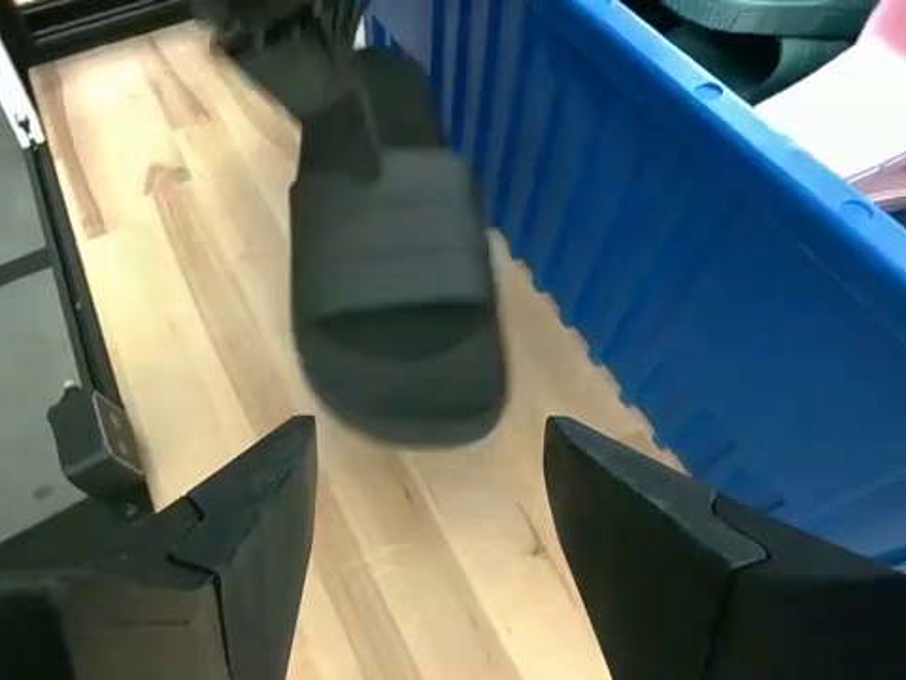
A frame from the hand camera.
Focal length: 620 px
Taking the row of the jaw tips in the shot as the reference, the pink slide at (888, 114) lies above it.
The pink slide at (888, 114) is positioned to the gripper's right.
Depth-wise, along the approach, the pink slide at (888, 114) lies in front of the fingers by 0.310 m.
